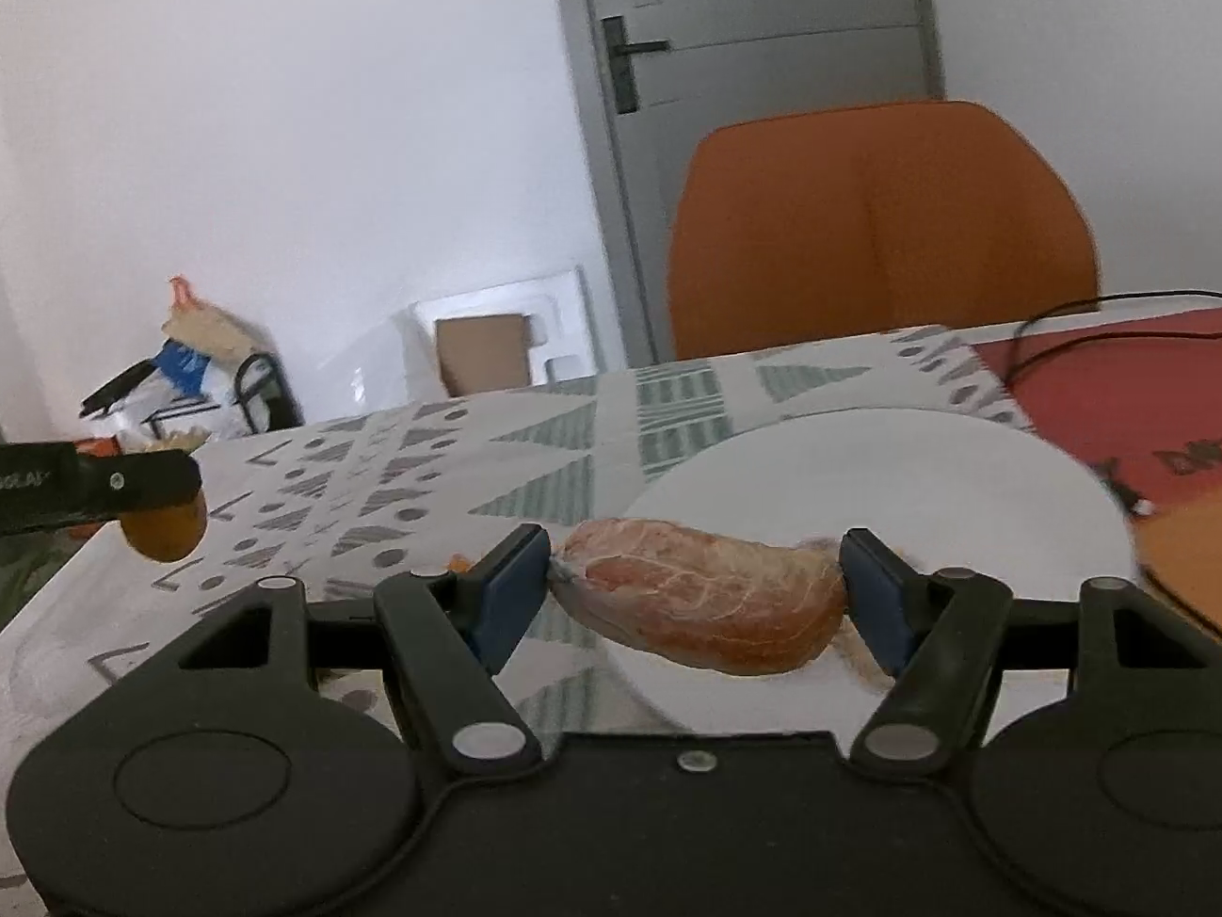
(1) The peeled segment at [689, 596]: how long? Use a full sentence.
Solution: A ruler laid along the peeled segment at [689, 596] would read about 0.051 m.
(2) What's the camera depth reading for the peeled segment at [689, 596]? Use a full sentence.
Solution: The peeled segment at [689, 596] appears at a camera distance of 0.110 m.
